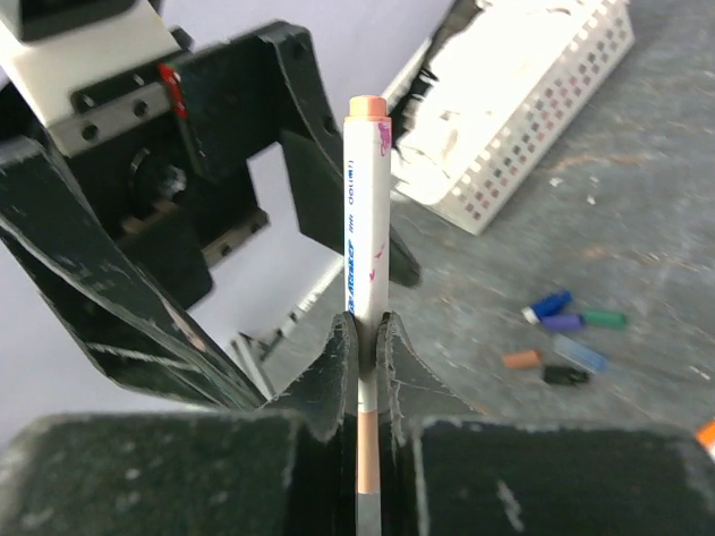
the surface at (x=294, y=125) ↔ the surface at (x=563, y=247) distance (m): 0.317
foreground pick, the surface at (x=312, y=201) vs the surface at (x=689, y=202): surface at (x=312, y=201)
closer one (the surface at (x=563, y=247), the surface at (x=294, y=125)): surface at (x=294, y=125)
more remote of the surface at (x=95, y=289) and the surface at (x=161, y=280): surface at (x=161, y=280)
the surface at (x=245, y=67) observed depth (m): 0.199
